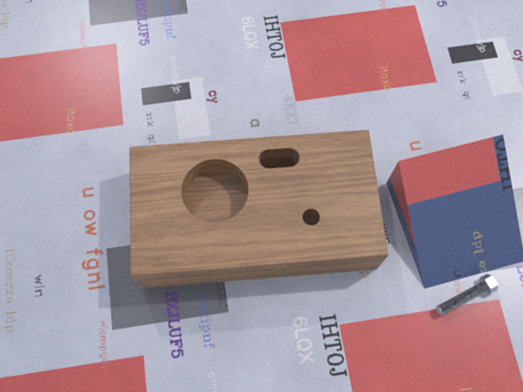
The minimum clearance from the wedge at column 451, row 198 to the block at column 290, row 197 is 0.5 in.
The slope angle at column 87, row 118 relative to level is 0°.
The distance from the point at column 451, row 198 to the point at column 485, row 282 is 2.0 in.
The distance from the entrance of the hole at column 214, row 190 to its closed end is 0.6 in.
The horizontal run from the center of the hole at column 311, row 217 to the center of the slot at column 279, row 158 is 1.5 in.
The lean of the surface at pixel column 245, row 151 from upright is 90°.
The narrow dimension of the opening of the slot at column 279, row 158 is 0.5 in.
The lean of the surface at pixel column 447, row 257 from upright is 62°.
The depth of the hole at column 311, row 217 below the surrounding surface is 0.5 in.
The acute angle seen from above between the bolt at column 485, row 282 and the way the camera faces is 62°.
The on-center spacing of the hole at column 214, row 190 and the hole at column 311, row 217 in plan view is 2.1 in.
